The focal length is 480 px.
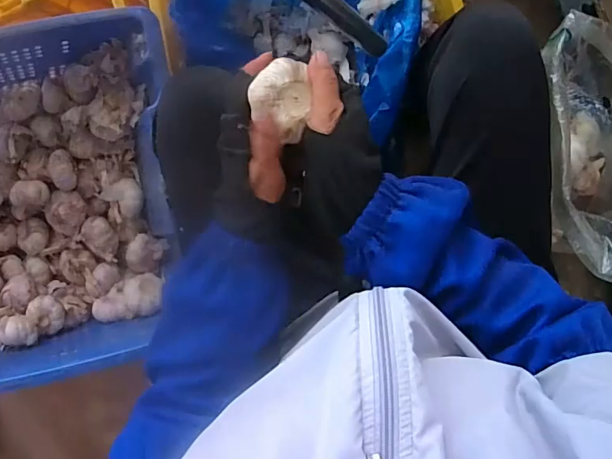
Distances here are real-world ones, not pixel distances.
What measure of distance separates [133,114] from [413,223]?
1.301 feet

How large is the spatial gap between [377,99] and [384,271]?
0.23m

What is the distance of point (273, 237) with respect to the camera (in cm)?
35.4

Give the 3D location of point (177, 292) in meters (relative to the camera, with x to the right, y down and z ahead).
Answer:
(-0.097, 0.048, 0.357)

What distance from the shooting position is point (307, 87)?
0.33 metres

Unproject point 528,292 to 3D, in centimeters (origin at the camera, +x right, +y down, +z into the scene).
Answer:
(17.0, 4.6, 33.5)

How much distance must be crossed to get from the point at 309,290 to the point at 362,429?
0.509 ft

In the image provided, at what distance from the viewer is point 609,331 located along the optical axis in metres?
0.32

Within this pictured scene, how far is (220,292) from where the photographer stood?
13.87 inches

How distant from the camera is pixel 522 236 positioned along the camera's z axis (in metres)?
0.42

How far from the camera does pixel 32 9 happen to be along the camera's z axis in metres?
0.59

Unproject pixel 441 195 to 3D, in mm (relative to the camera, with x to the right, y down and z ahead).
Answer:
(96, -23, 332)

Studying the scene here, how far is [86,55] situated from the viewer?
0.54m

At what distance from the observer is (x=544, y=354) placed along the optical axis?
306 mm

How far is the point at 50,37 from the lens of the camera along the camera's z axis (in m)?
0.47
